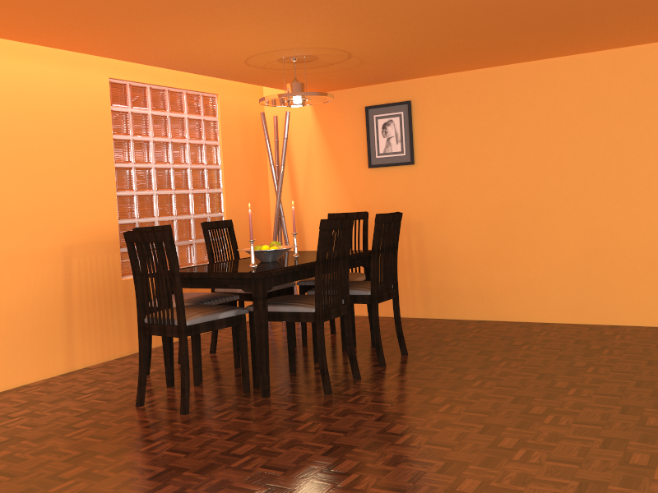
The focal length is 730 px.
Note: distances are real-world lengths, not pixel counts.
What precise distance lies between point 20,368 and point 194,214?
1.68m

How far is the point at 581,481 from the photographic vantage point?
2248 millimetres

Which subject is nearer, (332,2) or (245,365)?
(332,2)

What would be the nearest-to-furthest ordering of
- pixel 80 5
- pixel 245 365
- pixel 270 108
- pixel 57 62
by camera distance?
1. pixel 80 5
2. pixel 245 365
3. pixel 57 62
4. pixel 270 108

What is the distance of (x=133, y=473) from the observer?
8.09 ft

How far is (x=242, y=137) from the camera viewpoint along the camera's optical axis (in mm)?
5562

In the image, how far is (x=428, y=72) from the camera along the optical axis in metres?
4.96

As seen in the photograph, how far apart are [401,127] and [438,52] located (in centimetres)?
103

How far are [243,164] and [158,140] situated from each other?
942 millimetres

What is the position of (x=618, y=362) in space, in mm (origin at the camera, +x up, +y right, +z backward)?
(-573, 1429, -3696)

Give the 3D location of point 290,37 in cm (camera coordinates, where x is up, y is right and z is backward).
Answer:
(105, -19, -362)

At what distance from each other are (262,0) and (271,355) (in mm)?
2127

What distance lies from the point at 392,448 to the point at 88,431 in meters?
1.25

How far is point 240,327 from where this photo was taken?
343 centimetres

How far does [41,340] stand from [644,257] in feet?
11.7

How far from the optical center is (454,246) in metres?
5.15

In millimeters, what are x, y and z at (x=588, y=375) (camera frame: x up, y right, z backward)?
(-600, 1203, -3472)

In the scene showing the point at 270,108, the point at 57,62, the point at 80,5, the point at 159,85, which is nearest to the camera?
the point at 80,5

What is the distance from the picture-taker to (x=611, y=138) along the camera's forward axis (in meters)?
4.59

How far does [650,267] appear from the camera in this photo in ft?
14.9

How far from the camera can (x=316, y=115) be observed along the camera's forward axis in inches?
220

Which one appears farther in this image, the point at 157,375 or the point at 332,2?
the point at 157,375
